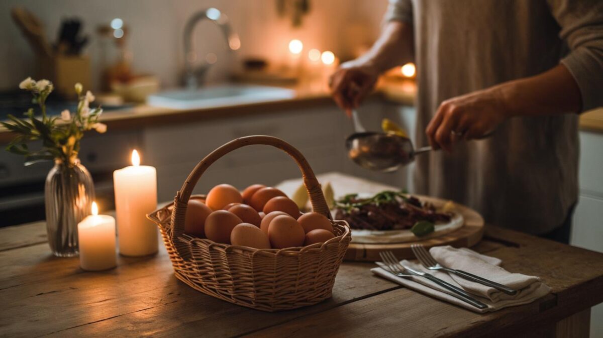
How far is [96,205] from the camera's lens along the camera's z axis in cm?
117

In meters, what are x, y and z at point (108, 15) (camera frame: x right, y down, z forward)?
(-0.88, -0.70, 2.96)

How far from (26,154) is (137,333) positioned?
46 centimetres

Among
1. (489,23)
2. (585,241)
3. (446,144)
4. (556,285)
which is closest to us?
(556,285)

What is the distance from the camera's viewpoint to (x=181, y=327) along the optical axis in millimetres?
917

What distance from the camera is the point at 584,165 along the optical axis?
227cm

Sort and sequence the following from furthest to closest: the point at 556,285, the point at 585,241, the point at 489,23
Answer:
the point at 585,241 → the point at 489,23 → the point at 556,285

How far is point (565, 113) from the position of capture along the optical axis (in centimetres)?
146

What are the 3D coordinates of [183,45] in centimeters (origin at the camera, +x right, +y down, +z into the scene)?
(-58, -61, 320)

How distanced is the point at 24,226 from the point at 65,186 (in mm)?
295

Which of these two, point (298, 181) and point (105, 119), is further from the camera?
point (105, 119)

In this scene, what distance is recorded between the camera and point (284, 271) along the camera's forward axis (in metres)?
0.94

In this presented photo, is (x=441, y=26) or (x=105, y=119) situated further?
(x=105, y=119)

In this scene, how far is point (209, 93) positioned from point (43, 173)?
3.60 ft

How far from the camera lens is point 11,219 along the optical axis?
218 centimetres

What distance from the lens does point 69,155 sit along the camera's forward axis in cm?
120

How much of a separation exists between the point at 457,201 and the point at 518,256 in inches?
21.5

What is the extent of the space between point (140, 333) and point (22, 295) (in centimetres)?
27

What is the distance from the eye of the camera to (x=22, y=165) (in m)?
2.22

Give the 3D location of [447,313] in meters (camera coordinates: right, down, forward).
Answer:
(0.22, 0.21, 0.95)

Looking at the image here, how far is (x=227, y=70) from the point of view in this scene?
342cm

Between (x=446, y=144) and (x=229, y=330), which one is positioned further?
(x=446, y=144)

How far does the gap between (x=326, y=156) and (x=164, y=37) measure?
990 millimetres
